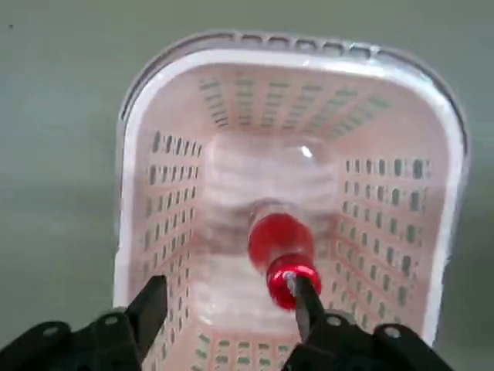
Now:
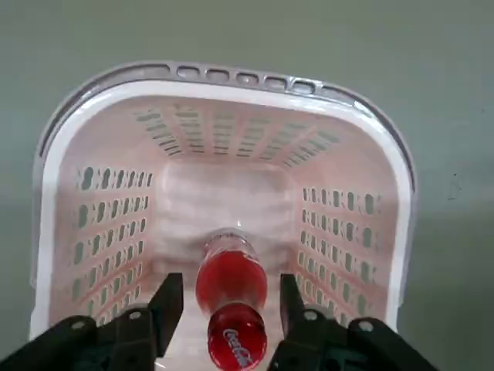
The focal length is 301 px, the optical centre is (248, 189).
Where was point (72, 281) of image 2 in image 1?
[144, 232]
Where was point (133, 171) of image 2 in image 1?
[187, 140]
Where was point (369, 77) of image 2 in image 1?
[417, 47]
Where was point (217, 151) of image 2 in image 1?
[263, 123]
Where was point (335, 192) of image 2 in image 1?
[381, 161]
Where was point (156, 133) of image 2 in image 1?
[212, 103]
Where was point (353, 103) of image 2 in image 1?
[409, 67]
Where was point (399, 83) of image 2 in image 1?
[450, 53]
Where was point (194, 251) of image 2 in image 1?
[239, 219]
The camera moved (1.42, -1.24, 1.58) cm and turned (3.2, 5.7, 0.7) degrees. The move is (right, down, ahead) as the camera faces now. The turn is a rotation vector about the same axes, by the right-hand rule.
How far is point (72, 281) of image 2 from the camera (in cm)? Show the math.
In image 1: (144, 232)
Lens distortion: small
Without the rotation = (144, 232) rotated by (-3.2, -5.7, -0.7) degrees = (109, 253)
Shift in x = 109 - 72 = 37 px
Pixels from centre = 109 - 248 = -139 px
Depth = (focal length * move right - pixels from centre * move ahead) / shift = (301 * 1.42 - (-139) * 1.58) / 37 = (427.42 - (-219.62)) / 37 = 647.04 / 37 = 17.5 cm
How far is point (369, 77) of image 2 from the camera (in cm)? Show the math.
In image 1: (417, 47)
Lens distortion: small
Without the rotation = (417, 47) rotated by (-3.2, -5.7, -0.7) degrees = (375, 71)
Shift in x = 375 - 369 = 6 px, too small to triangulate
Depth by eye: about 33.3 cm
